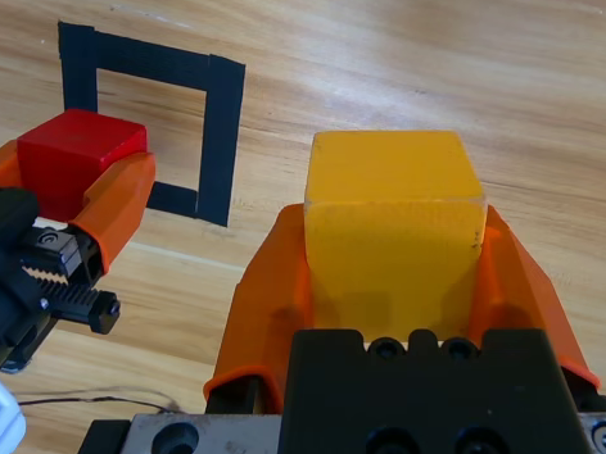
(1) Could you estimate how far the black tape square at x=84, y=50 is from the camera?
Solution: Depth: 27.0 cm.
